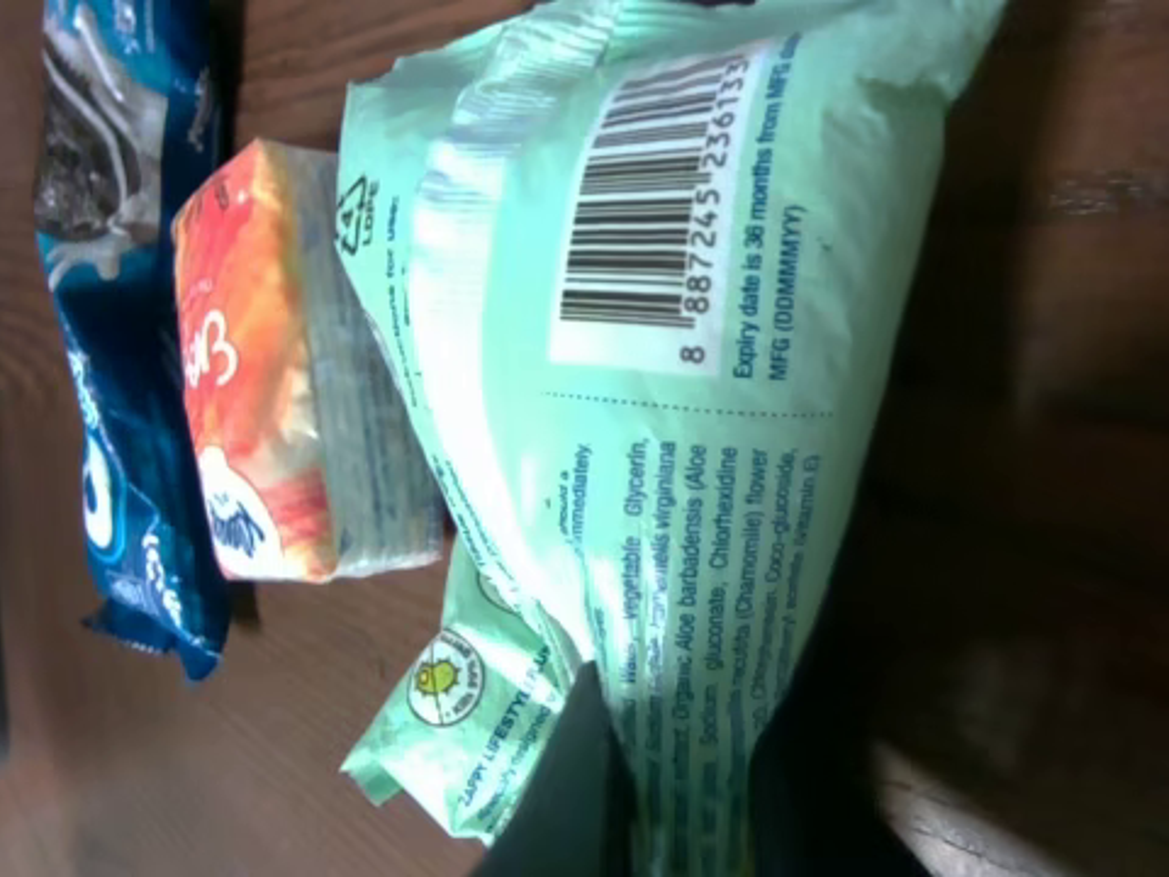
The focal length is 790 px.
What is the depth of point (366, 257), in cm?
9.0
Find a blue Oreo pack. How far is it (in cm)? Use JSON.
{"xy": [127, 159], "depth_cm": 17.5}
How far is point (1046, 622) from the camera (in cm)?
8.1
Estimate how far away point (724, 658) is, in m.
0.07
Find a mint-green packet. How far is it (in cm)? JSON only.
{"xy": [641, 169], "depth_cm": 6.9}
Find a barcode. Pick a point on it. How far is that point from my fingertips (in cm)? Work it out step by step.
Where the fingertips would meet: at (668, 725), depth ≈ 9.5 cm
Barcode: at (646, 247), depth ≈ 6.8 cm
Ahead = object depth − fingertip depth = 6.8 − 9.5 = -2.7 cm
Right of the fingertips ≈ -0.2 cm
Down from the fingertips ≈ -5.1 cm
Total distance = √(ahead² + right² + down²) = √((-2.7)² + (-0.2)² + (-5.1)²) = 5.8 cm
